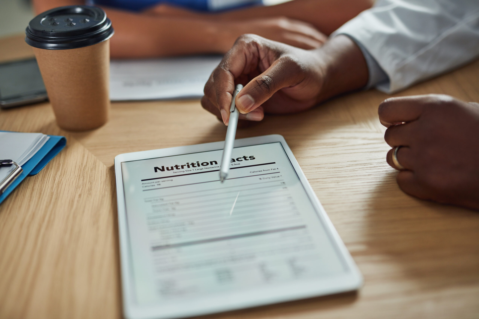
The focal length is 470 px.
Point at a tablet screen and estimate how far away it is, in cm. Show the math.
Pixel: (222, 226)
Edge pixels: (127, 220), (328, 234)
Size in the image = sqrt((328 - 127)^2 + (234 - 220)^2) = 201 px
Real size ≈ 16.7 cm
Depth = focal length * real size / size in the image = 470 * 16.7 / 201 = 39.0 cm
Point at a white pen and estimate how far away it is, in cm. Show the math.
Pixel: (230, 137)
Edge pixels: (222, 181), (238, 84)
Size in the image = sqrt((238 - 222)^2 + (181 - 84)^2) = 98 px
Real size ≈ 9.0 cm
Depth = focal length * real size / size in the image = 470 * 9.0 / 98 = 43.2 cm
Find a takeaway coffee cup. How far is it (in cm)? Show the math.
Pixel: (74, 63)
Edge pixels: (64, 7), (85, 129)
Size in the image = sqrt((85 - 64)^2 + (129 - 7)^2) = 124 px
Real size ≈ 12.8 cm
Depth = focal length * real size / size in the image = 470 * 12.8 / 124 = 48.5 cm
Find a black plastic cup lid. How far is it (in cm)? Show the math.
Pixel: (69, 27)
Edge pixels: (26, 32), (111, 23)
Size in the image = sqrt((111 - 26)^2 + (32 - 23)^2) = 85 px
Real size ≈ 8.6 cm
Depth = focal length * real size / size in the image = 470 * 8.6 / 85 = 47.6 cm
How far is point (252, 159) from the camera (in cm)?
45.6
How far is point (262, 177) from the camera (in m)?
0.43
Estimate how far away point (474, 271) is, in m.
0.36
